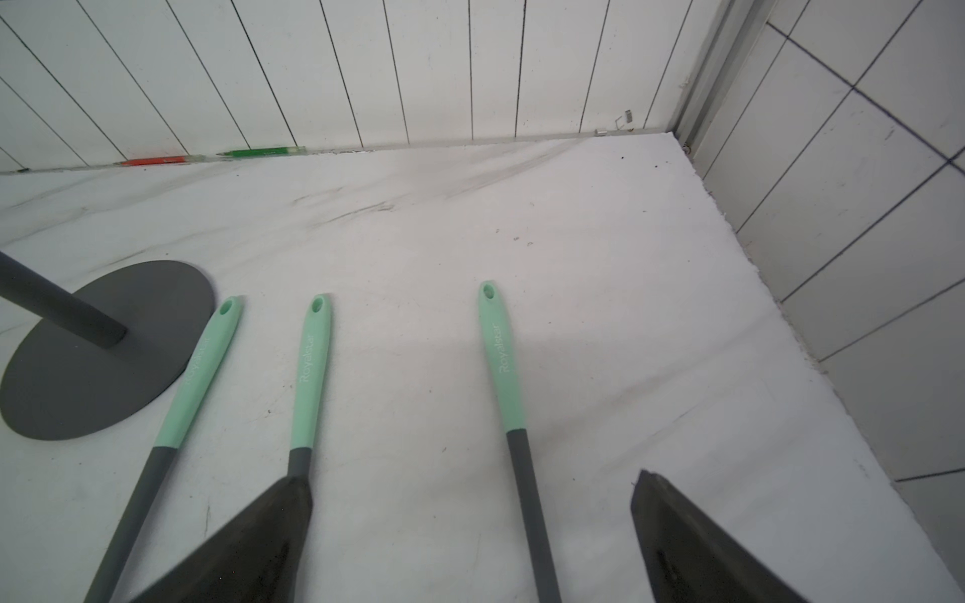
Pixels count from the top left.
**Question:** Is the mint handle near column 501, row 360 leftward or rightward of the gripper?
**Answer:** right

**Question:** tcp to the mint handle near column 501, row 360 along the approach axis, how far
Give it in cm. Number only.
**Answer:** 12.4

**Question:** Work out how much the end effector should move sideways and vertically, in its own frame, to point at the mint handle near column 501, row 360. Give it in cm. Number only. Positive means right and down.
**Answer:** [2.0, 4.7]

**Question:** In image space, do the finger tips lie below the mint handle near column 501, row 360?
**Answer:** yes

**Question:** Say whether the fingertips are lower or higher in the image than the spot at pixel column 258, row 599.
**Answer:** higher

